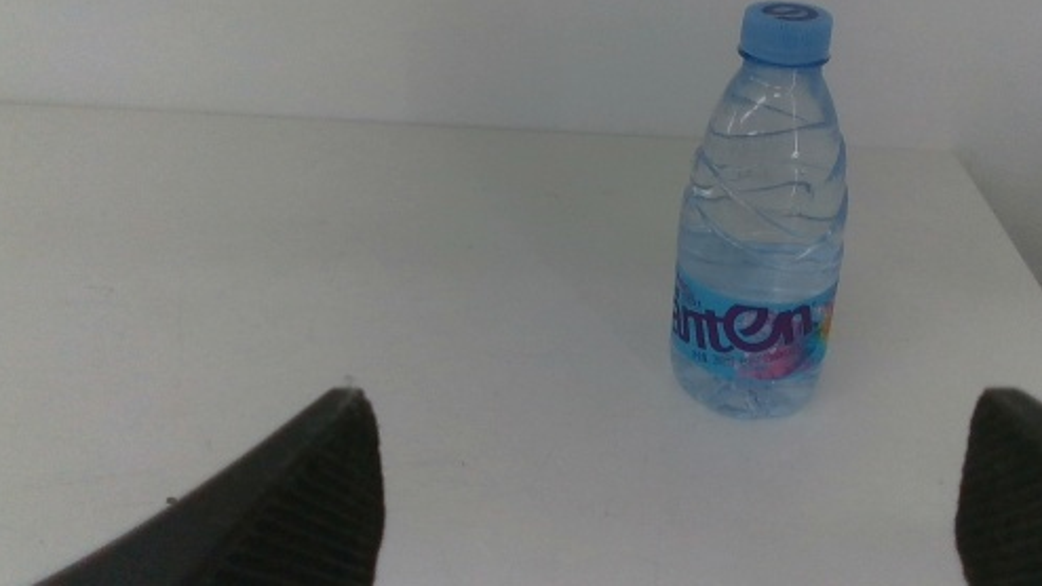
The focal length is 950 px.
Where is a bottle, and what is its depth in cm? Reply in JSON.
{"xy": [764, 197], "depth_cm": 35.2}
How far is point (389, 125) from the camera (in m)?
0.65
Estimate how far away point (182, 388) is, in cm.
40.0
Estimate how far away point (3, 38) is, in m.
0.63
